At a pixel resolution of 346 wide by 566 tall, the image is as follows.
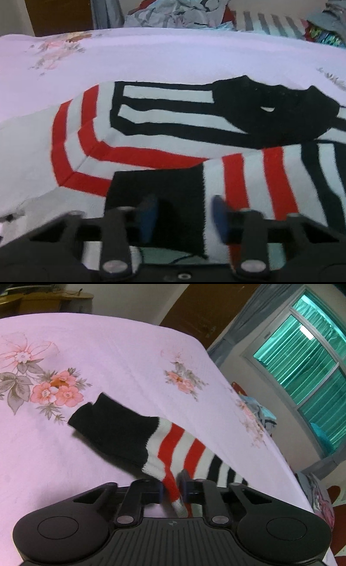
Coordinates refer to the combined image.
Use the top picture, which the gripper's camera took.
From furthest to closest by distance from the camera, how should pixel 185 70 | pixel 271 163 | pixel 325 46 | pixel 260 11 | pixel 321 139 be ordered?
1. pixel 260 11
2. pixel 325 46
3. pixel 185 70
4. pixel 321 139
5. pixel 271 163

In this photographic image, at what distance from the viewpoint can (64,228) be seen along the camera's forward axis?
78mm

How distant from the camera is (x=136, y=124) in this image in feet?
0.820

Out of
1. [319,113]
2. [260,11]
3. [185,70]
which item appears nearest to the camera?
[319,113]

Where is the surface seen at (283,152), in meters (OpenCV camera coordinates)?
(0.096, 0.010, 0.188)

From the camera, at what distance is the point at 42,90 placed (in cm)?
33.9

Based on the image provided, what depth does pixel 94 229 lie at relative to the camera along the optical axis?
0.272ft

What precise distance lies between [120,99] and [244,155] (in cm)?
16.5

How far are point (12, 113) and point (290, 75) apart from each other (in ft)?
1.401

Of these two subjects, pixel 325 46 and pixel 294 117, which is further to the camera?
pixel 325 46

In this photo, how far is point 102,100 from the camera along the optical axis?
0.277 metres

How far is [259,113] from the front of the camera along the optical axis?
0.241 meters

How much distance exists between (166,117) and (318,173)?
0.163 meters

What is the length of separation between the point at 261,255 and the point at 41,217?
19.0cm

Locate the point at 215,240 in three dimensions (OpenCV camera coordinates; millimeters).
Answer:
(27, 65, 143)

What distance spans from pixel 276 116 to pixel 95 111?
20.8 cm

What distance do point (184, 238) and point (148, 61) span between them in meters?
0.288

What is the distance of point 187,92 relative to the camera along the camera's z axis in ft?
0.923

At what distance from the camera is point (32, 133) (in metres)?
0.259

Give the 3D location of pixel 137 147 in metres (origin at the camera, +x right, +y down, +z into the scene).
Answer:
(-0.035, 0.006, 0.226)

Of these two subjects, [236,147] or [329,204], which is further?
[236,147]

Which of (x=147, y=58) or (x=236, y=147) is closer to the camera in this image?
(x=236, y=147)

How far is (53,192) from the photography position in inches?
7.71
